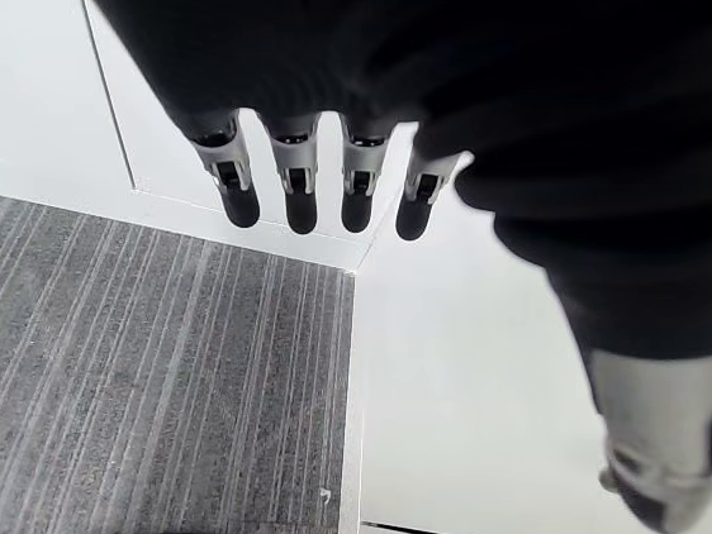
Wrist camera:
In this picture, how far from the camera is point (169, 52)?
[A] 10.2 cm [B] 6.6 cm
[B] 6.6 cm
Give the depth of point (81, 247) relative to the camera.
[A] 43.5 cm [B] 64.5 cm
[B] 64.5 cm
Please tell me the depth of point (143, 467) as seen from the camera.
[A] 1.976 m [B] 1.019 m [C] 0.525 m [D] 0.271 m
[C] 0.525 m
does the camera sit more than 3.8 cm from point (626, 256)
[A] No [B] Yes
[B] Yes
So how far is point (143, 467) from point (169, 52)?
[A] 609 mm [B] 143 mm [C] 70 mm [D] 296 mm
[A] 609 mm
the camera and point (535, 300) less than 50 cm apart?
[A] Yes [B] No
[A] Yes
